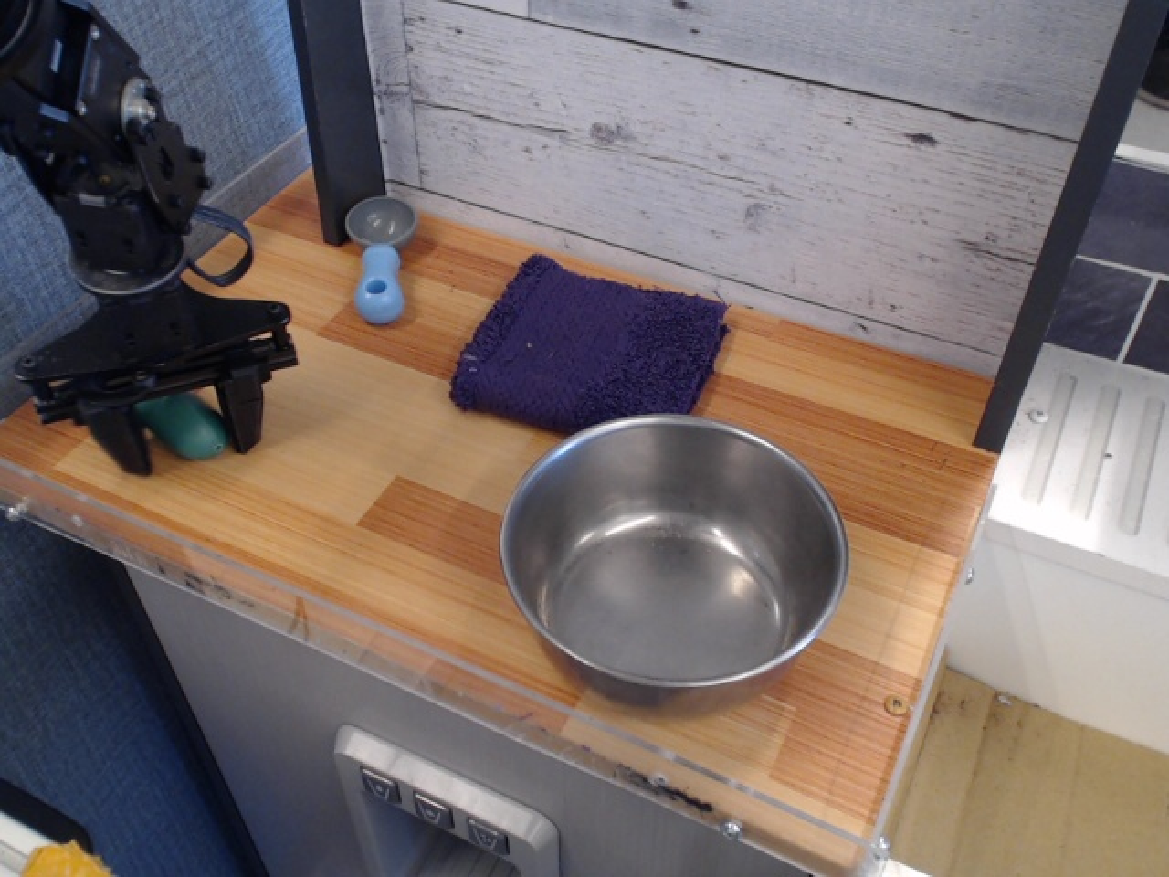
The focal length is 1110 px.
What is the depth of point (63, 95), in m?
0.318
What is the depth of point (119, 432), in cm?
44.7
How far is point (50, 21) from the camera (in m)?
0.278
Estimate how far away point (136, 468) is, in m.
0.468
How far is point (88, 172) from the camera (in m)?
0.376
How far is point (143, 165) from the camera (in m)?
0.355
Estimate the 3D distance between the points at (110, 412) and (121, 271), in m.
0.069
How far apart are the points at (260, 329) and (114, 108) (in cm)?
12.4
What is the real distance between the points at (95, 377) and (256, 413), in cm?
6.4
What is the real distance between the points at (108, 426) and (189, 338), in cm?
5.2
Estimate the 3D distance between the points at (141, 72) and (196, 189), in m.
0.058
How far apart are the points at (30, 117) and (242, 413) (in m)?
0.174
